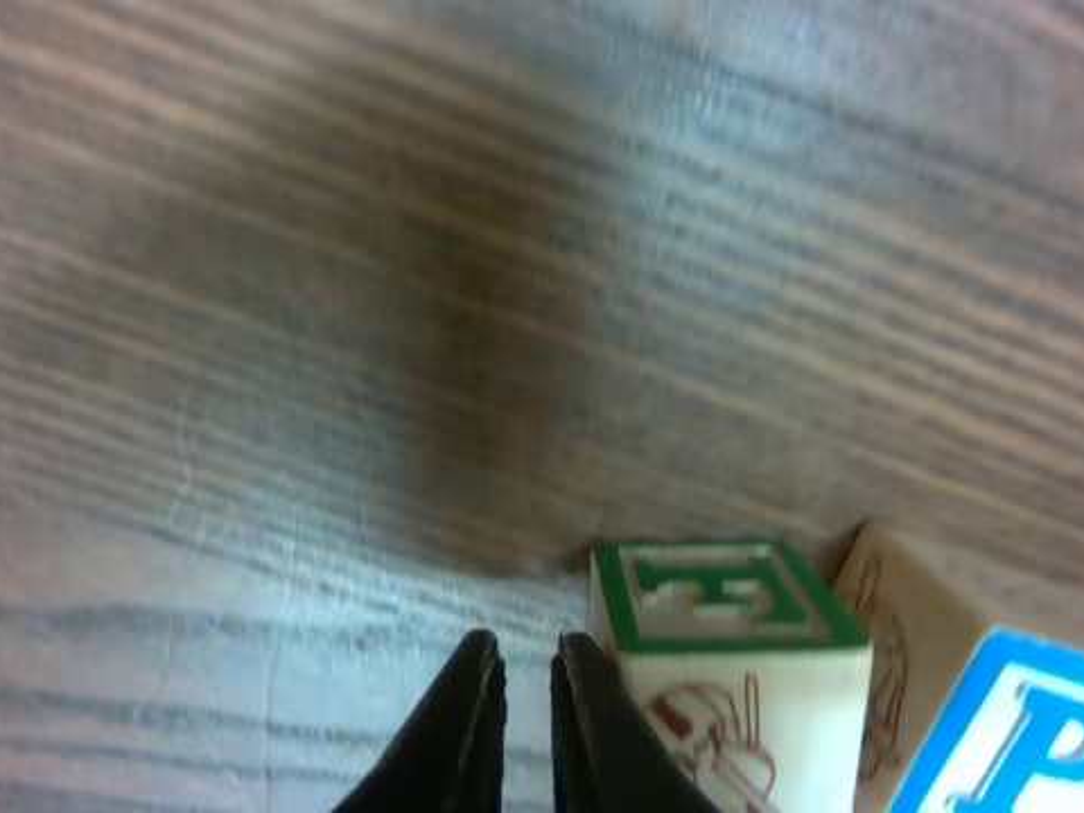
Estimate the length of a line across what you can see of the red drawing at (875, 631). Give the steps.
Real size ≈ 2.7 cm
Endpoints: (869, 559), (887, 763)
Size in the image = √((887 - 869)² + (763 - 559)²) = 205 px
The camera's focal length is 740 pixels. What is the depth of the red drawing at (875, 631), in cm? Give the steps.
Distance from the camera = focal length · real size / size in the image = 740 · 2.7 / 205 = 9.7 cm
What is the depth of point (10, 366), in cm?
10.3
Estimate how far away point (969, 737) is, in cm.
8.6
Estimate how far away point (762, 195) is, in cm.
9.8
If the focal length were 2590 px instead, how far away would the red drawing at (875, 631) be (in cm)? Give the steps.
Distance from the camera = focal length · real size / size in the image = 2590 · 2.7 / 205 = 34.1 cm
